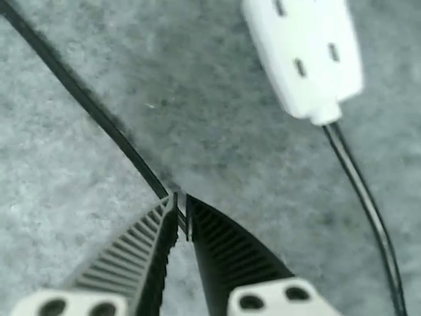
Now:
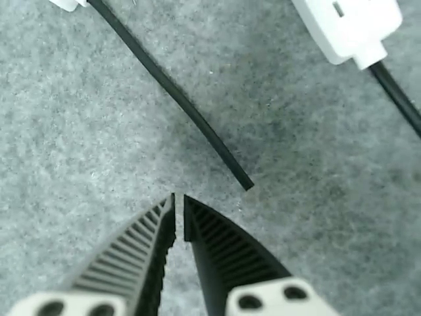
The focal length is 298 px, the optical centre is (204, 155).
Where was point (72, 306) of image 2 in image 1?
on the gripper
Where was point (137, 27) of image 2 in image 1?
[53, 40]
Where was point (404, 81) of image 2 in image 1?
[352, 133]
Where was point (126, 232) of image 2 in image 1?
on the gripper
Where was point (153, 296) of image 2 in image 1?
on the gripper
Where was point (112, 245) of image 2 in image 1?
on the gripper
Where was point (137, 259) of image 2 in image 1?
on the gripper
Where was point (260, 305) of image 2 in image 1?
on the gripper
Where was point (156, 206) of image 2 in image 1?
on the gripper
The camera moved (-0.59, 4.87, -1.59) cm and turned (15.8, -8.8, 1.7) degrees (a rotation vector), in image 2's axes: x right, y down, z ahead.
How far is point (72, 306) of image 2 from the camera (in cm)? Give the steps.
In image 1: it moves with the camera, so can't triangulate
Depth by eye ≈ 6.7 cm
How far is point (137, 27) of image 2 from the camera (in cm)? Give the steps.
In image 1: (53, 40)
Lens distortion: small
Corrected for the turn = (53, 40) rotated by (-15.8, 8.8, -1.7) degrees = (112, 135)
Shift in y = 135 - 27 = 108 px
Pixels from centre = 135 - 155 = -20 px
Depth = (focal length · move down - pixels from centre · move ahead) / shift = (298 · 4.87 - (-20) · (-1.59)) / 108 = (1451.26 - 31.8) / 108 = 1419.46 / 108 = 13.1 cm
